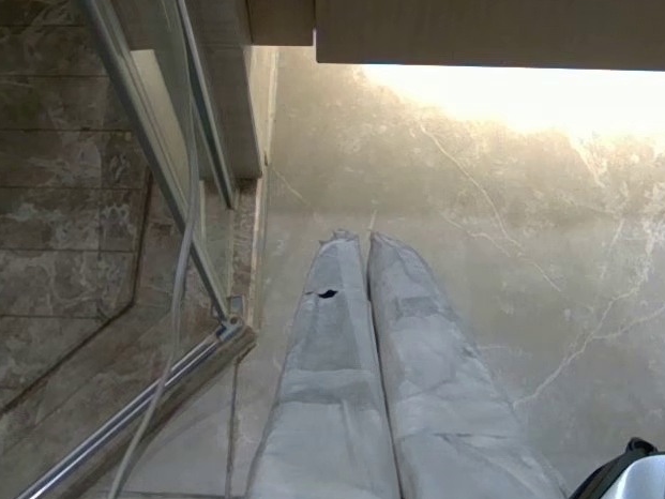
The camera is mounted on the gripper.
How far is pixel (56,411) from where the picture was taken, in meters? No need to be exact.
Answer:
About 0.66 meters from the camera.
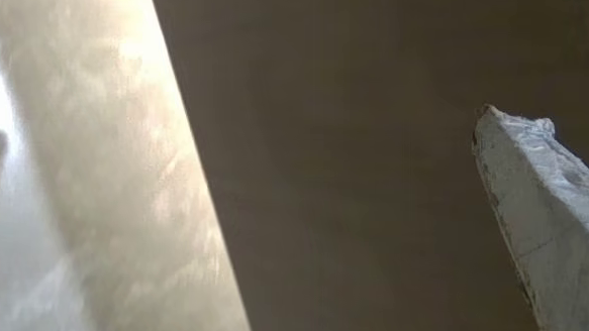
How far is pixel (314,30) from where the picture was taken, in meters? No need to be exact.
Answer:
About 0.26 meters from the camera.
